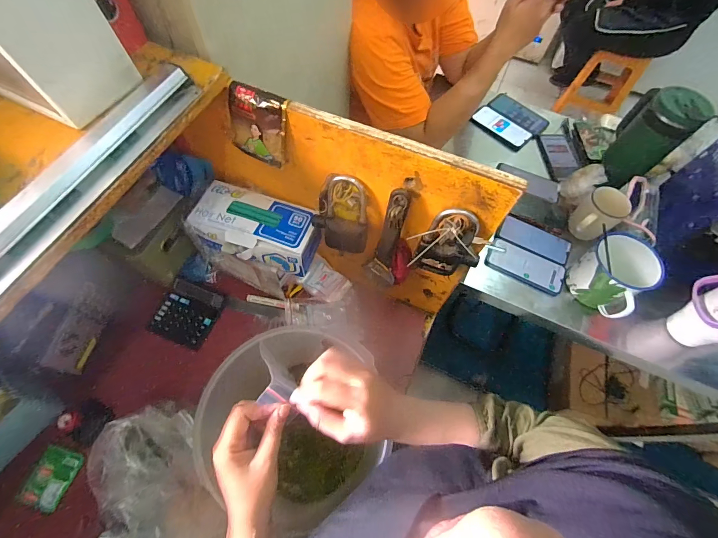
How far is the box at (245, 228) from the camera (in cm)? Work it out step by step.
Opposite edges: (192, 208), (317, 249)
Real span across the line of sight ≈ 23.9 cm
Apparent span = √((317 − 192)² + (249 − 208)²) = 132 px
Focal length ≈ 340 px
Depth = focal length × real span / apparent span = 340 × 23.9 / 132 = 61.6 cm
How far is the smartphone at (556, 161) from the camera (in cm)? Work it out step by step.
Opposite edges: (543, 134), (563, 180)
Real span across the line of sight ≈ 13.4 cm
Apparent span = √((563 − 543)² + (180 − 134)²) = 50 px
Depth = focal length × real span / apparent span = 340 × 13.4 / 50 = 91.1 cm
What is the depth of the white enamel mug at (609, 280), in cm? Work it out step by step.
Opposite edges: (585, 306), (649, 243)
Real span across the line of sight ≈ 18.5 cm
Apparent span = √((649 − 585)² + (306 − 243)²) = 90 px
Depth = focal length × real span / apparent span = 340 × 18.5 / 90 = 69.9 cm
